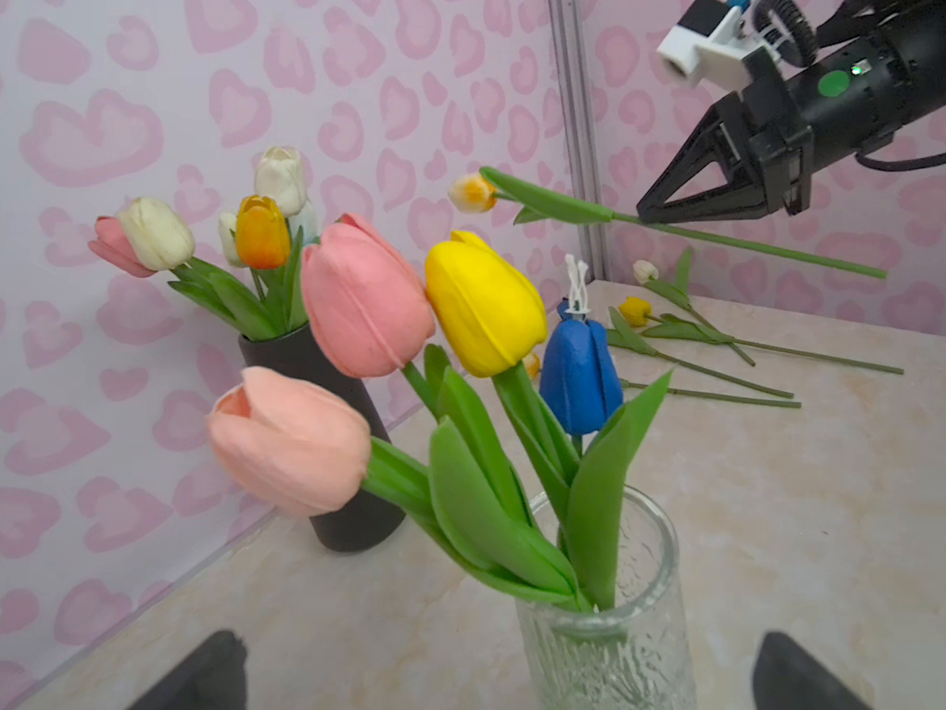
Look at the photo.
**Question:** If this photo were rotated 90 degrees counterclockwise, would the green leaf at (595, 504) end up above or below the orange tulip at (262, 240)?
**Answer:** above

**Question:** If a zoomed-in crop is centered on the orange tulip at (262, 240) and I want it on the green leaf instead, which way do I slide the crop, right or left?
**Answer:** right

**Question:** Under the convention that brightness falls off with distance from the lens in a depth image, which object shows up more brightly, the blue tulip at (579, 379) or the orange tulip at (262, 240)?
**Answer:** the blue tulip

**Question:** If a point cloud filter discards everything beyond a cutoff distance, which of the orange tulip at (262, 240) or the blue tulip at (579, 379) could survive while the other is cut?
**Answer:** the blue tulip

